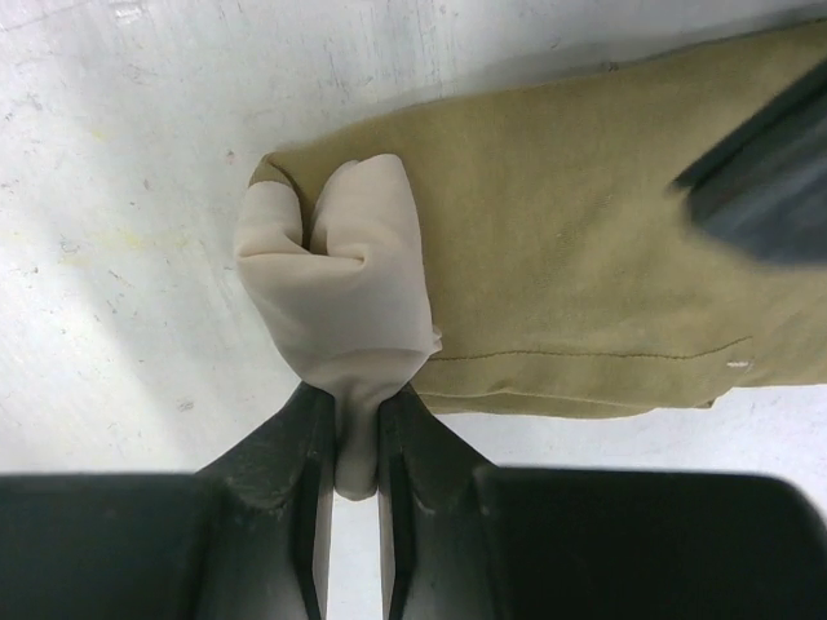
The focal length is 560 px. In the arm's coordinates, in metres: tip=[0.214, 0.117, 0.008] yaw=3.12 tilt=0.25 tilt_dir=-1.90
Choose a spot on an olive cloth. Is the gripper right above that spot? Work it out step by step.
Olive cloth: pixel (605, 315)
Where the gripper would land: (354, 370)
Error right in the picture ≈ 0.060 m
Error up in the picture ≈ 0.023 m
Picture right, in the arm's axes = (cos(yaw), sin(yaw)) = (cos(3.12), sin(3.12)) = (-1.000, 0.022)
Picture up, in the arm's axes = (-sin(yaw), cos(yaw)) = (-0.022, -1.000)
Move = error right * picture right + error up * picture up = 0.060 * (-1.000, 0.022) + 0.023 * (-0.022, -1.000) = (-0.061, -0.022) m
Target = tip + move = (0.214, 0.117) + (-0.061, -0.022) = (0.153, 0.095) m
Length of the move = sqrt((-0.061)^2 + (-0.022)^2) = 0.065 m
Lined up (within 0.02 m)? 0.065 >= 0.02, so no
